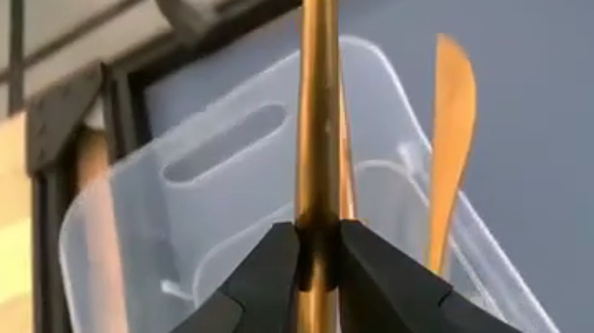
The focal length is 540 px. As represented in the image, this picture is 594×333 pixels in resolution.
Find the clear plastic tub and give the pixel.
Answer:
(127, 244)

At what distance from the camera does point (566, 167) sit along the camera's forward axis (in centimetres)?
22.5

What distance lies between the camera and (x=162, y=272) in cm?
25.5

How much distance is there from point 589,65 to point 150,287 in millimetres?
220

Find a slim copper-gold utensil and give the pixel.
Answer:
(319, 79)

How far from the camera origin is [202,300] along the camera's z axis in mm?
254

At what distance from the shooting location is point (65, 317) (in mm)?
257

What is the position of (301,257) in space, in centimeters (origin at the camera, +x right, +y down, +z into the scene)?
(0.1, 1.6, 9.7)

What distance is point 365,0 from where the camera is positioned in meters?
0.296

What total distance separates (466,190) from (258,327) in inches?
7.41

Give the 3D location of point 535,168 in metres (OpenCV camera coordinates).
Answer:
(0.099, 0.001, 0.229)

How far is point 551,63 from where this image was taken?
9.67 inches

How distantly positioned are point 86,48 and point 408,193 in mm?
1690

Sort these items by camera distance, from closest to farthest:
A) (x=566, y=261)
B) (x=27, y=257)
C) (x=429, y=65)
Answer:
1. (x=566, y=261)
2. (x=429, y=65)
3. (x=27, y=257)

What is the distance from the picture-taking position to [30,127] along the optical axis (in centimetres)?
31.9

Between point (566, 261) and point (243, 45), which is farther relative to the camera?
point (243, 45)

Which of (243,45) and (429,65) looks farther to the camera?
(243,45)

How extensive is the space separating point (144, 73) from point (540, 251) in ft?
0.757

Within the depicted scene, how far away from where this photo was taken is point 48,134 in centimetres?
31.2
